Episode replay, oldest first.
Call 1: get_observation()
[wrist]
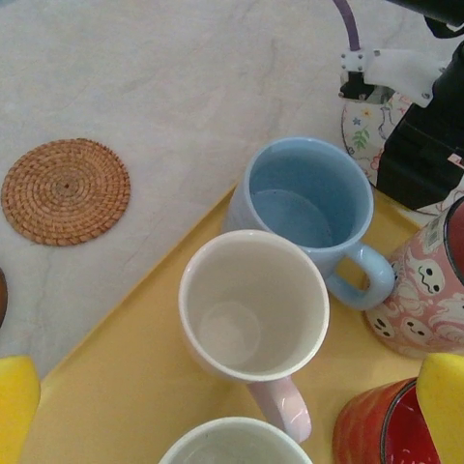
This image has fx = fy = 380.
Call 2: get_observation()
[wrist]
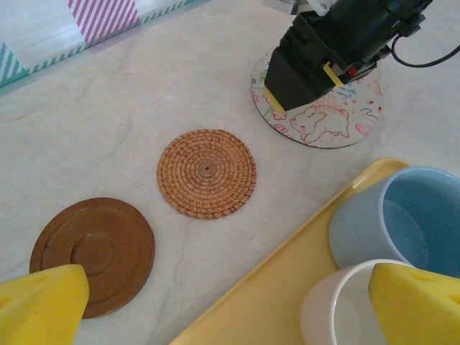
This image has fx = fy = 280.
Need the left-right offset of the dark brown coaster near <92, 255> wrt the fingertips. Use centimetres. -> left 12.5
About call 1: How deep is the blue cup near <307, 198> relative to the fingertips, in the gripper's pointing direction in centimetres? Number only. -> 24.7
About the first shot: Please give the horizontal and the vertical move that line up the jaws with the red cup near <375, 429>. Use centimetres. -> right 8.1, then down 11.3
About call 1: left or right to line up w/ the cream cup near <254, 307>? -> right
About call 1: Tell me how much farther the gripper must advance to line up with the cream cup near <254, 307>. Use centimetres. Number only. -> 16.5
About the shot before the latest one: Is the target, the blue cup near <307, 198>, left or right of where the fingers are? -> right
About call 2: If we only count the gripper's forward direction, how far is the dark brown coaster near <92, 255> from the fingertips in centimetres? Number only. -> 13.3
